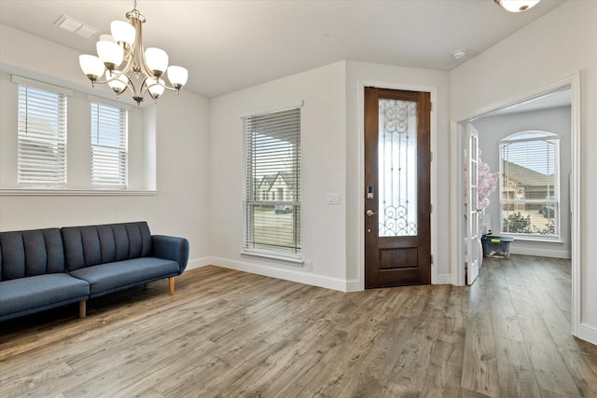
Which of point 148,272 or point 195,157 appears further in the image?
point 195,157

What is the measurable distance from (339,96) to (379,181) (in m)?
1.20

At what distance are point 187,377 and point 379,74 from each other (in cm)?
371

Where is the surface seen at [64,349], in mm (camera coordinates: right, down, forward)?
(-1809, 1163, 2152)

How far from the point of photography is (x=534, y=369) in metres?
1.89

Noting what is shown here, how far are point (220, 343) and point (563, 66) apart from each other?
3.68 metres

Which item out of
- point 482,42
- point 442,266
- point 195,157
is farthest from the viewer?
point 195,157

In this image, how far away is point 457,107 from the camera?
358 centimetres

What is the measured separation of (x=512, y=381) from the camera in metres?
1.77

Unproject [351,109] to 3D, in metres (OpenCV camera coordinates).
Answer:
(0.66, -1.13, 3.49)

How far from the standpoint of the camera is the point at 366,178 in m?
3.55

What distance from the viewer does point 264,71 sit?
12.4 feet

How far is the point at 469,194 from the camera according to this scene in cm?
380

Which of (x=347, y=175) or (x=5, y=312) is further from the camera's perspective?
(x=347, y=175)

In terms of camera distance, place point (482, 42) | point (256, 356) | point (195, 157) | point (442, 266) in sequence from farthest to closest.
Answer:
point (195, 157) > point (442, 266) > point (482, 42) > point (256, 356)

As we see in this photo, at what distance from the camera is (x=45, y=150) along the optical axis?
322 cm

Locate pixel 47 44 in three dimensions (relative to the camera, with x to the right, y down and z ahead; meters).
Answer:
(-2.72, -1.68, 3.01)

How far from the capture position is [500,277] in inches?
160

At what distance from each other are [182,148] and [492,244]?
19.3 ft

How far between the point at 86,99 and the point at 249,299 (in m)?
3.23

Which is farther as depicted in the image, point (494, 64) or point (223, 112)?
point (223, 112)

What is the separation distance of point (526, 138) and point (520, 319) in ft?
14.4

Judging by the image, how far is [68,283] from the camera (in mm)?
2520
